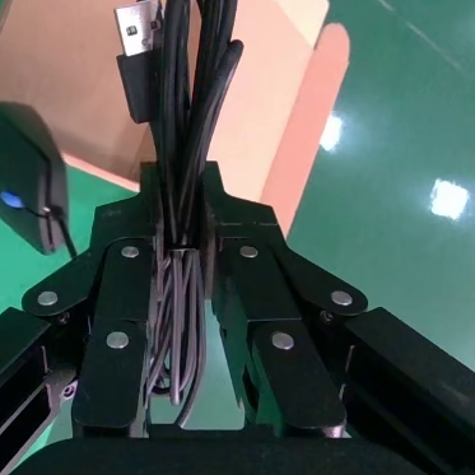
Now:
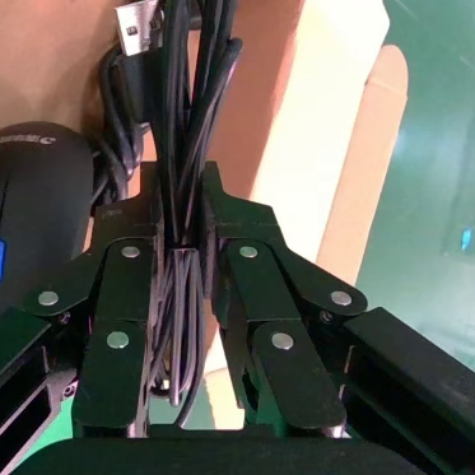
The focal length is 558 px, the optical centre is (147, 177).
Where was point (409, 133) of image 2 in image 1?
[357, 94]
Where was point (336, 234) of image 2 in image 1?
[288, 155]
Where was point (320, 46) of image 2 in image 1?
[262, 5]
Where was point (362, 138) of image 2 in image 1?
[310, 86]
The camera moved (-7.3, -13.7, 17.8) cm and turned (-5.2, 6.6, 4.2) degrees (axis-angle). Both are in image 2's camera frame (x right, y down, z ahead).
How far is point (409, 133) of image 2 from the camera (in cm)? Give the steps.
In image 1: (357, 94)
Lens distortion: small
With the camera's turn undone = (357, 94) rotated by (5.2, -6.6, -4.2) degrees = (281, 33)
Shift in x = 281 - 409 = -128 px
Pixels from centre = 281 - 147 = 134 px
Depth = (focal length * move right - pixels from centre * move ahead) / shift = (558 * (-7.3) - 134 * 17.8) / (-128) = (-4073.4 - 2385.2) / (-128) = -6458.6 / (-128) = 50.5 cm
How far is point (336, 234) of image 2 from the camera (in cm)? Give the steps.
In image 1: (288, 155)
Lens distortion: small
With the camera's turn undone = (288, 155) rotated by (5.2, -6.6, -4.2) degrees = (218, 97)
Shift in y = 97 - 234 = -137 px
Pixels from centre = 97 - 177 = -80 px
Depth = (focal length * move down - pixels from centre * move ahead) / shift = (558 * (-13.7) - (-80) * 17.8) / (-137) = (-7644.6 - (-1424)) / (-137) = -6220.6 / (-137) = 45.4 cm
